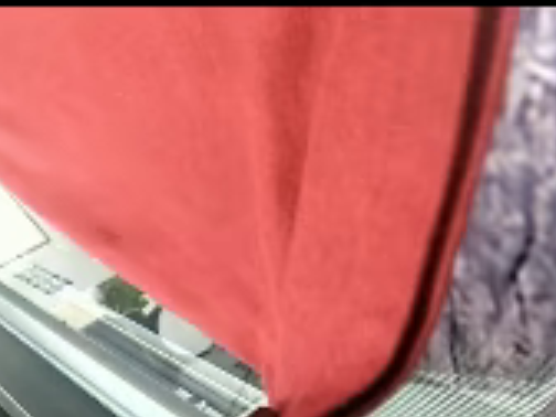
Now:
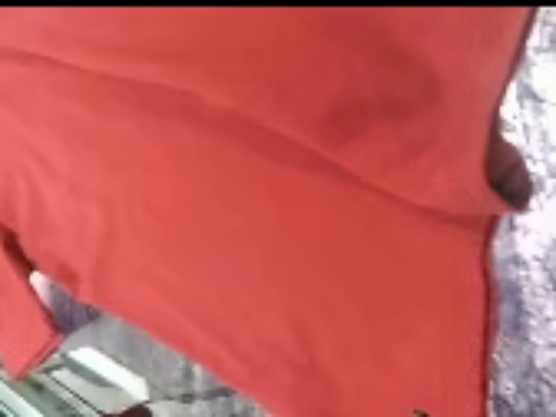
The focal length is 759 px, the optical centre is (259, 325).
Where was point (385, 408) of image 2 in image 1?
out of view
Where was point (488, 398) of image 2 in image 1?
out of view
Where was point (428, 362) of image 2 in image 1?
out of view
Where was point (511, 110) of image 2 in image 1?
out of view
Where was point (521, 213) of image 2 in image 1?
out of view
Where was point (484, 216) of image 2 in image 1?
out of view
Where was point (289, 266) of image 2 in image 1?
out of view
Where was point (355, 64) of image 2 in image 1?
out of view
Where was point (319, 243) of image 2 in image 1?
out of view
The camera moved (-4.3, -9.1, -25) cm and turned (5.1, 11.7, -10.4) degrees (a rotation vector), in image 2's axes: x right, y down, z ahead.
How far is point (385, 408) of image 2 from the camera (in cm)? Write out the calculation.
Same point in image 1: out of view, so can't triangulate
Depth by eye ≈ 35.9 cm
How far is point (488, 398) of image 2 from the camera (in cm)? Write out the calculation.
Same point in image 1: out of view, so can't triangulate
Depth by eye ≈ 32.0 cm
